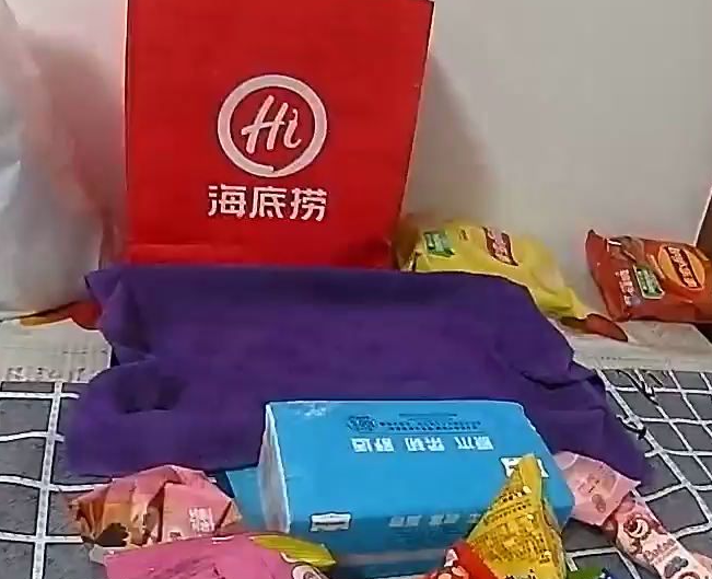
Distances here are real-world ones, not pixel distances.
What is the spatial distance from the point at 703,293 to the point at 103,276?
0.636m

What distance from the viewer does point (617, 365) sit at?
0.584 meters

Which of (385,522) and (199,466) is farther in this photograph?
(199,466)

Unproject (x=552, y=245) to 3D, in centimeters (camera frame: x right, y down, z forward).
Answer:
(22.9, -5.7, 76.4)

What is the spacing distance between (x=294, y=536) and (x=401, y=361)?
9.44 inches

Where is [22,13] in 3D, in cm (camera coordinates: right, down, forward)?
(-27.8, -25.8, 50.7)

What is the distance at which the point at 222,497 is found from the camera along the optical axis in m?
0.287

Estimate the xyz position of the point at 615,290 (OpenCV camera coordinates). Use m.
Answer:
(0.280, -0.008, 0.693)

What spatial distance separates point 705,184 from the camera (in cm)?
78.1

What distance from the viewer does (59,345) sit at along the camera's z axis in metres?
0.476

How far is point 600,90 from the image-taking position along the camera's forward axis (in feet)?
2.266

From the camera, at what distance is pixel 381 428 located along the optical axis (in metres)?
0.347

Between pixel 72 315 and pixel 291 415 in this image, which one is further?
pixel 72 315

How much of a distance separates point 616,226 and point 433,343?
0.361 meters

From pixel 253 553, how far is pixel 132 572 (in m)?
0.061

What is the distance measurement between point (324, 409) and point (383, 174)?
10.06 inches

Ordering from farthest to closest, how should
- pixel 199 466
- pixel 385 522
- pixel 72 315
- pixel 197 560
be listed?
pixel 72 315 → pixel 199 466 → pixel 385 522 → pixel 197 560

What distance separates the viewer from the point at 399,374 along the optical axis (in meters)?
0.499

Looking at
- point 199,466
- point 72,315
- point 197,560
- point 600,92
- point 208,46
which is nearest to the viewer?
point 197,560

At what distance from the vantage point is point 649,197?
0.769 meters

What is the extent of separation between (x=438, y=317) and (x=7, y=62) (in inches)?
15.76

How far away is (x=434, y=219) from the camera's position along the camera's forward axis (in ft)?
2.265

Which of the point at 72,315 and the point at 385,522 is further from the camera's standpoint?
the point at 72,315
